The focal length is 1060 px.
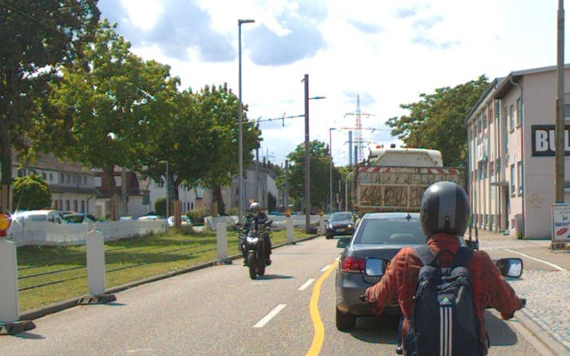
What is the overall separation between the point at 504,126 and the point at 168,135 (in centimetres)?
2467

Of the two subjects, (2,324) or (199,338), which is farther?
(2,324)

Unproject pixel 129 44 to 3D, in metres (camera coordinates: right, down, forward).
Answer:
(-8.93, -7.40, 63.44)

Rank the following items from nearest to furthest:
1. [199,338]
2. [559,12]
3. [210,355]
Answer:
[210,355], [199,338], [559,12]

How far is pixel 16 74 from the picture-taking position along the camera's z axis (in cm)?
4382

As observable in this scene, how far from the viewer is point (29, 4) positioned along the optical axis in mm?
40620

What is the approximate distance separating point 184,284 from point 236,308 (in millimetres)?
6168

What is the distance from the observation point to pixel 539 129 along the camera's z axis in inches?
1916

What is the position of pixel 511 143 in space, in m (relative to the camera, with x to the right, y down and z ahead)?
(11.76, -1.75, 54.17)

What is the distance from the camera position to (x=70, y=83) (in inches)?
2228

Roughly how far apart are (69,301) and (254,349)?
24.6 feet

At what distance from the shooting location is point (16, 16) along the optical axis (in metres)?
43.4

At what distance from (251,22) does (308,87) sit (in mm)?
28482

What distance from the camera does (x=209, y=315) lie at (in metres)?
15.8

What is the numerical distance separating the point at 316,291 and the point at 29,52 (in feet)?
80.9

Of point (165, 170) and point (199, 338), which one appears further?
point (165, 170)

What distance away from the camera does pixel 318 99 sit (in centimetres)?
7037

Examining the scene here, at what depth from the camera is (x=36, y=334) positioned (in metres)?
14.4

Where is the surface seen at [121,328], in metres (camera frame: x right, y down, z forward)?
(-2.18, 1.94, 14.63)

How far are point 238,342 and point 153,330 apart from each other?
2105mm

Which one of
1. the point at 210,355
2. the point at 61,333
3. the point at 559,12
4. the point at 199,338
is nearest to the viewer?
the point at 210,355

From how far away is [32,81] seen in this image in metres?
45.9

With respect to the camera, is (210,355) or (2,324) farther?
(2,324)
